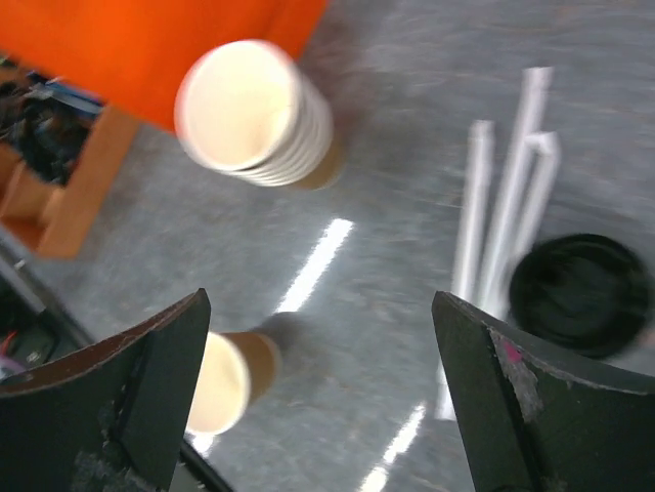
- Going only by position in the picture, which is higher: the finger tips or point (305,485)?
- The finger tips are higher in the picture.
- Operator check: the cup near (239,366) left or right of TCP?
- The cup near (239,366)? left.
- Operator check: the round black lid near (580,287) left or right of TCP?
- The round black lid near (580,287)? right.
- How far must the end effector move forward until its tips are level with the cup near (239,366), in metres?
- 0.058 metres from the fingertips.
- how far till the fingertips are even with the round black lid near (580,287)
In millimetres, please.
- Close to 89 millimetres.
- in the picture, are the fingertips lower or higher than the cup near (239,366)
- The fingertips are higher in the picture.
